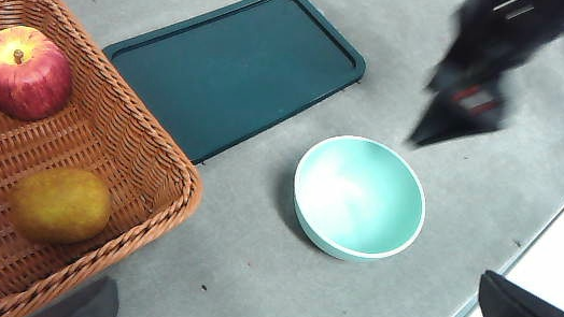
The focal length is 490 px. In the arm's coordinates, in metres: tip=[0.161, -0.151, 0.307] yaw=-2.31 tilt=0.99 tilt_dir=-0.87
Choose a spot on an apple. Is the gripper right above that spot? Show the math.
Apple: at (24, 70)
Going straight down, the gripper lands: below the picture
Offset right in the picture ≈ -0.187 m
Offset up in the picture ≈ 0.247 m
Picture right, in the arm's axes = (cos(yaw), sin(yaw)) = (cos(-2.31), sin(-2.31)) = (-0.674, -0.739)
Picture up, in the arm's axes = (-sin(yaw), cos(yaw)) = (0.739, -0.674)
Move = offset right · picture right + offset up · picture up = -0.187 · (-0.674, -0.739) + 0.247 · (0.739, -0.674) = (0.309, -0.028) m
Goal = tip + move = (0.161, -0.151) + (0.309, -0.028) = (0.470, -0.179) m
Length of the move = √(0.309² + (-0.028)²) = 0.310 m
Lined up (within 0.02 m)? 0.310 ≥ 0.02, so no
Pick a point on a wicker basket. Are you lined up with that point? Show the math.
Wicker basket: at (4, 276)
Going straight down, the gripper lands: below the picture
Offset right in the picture ≈ -0.176 m
Offset up in the picture ≈ 0.104 m
Picture right, in the arm's axes = (cos(yaw), sin(yaw)) = (cos(-2.31), sin(-2.31)) = (-0.674, -0.739)
Picture up, in the arm's axes = (-sin(yaw), cos(yaw)) = (0.739, -0.674)
Move = offset right · picture right + offset up · picture up = -0.176 · (-0.674, -0.739) + 0.104 · (0.739, -0.674) = (0.195, 0.060) m
Goal = tip + move = (0.161, -0.151) + (0.195, 0.060) = (0.356, -0.091) m
Length of the move = √(0.195² + 0.060²) = 0.204 m
Lined up (within 0.02 m)? 0.204 ≥ 0.02, so no
